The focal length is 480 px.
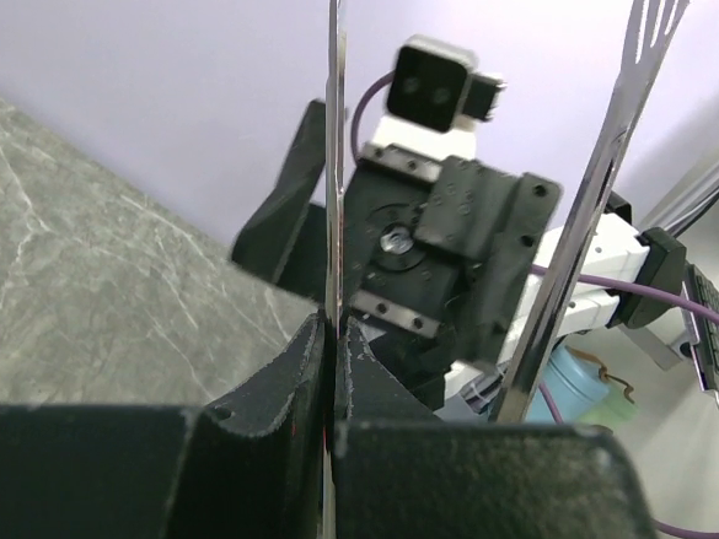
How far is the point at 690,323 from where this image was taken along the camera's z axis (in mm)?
542

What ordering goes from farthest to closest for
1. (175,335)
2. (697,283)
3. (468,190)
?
1. (697,283)
2. (175,335)
3. (468,190)

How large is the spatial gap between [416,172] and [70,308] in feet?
1.132

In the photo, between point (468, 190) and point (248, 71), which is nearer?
point (468, 190)

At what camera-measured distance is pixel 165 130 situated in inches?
26.21

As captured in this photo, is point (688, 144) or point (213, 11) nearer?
point (213, 11)

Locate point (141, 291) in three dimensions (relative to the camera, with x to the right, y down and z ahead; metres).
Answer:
(-0.230, 0.023, 0.504)

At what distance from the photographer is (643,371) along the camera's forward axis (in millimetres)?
897

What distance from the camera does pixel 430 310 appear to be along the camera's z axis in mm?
257

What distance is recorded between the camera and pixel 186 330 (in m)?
0.501

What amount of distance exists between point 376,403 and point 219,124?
2.133ft

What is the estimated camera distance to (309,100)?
2.108 feet

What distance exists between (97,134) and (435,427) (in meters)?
0.768

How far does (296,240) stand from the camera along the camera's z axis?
0.836ft

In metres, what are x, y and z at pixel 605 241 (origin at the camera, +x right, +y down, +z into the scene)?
(0.213, -0.025, 0.418)

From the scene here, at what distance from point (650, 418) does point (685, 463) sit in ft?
0.472

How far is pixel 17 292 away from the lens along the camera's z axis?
402 millimetres

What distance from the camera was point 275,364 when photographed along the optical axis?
0.334 feet

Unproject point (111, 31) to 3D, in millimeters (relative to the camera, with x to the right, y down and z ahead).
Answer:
(-323, -311, 615)

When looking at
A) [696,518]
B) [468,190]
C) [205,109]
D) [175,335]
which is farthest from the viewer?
[696,518]

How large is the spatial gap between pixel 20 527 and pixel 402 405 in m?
0.058

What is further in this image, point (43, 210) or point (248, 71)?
point (248, 71)

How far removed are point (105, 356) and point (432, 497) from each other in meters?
0.446
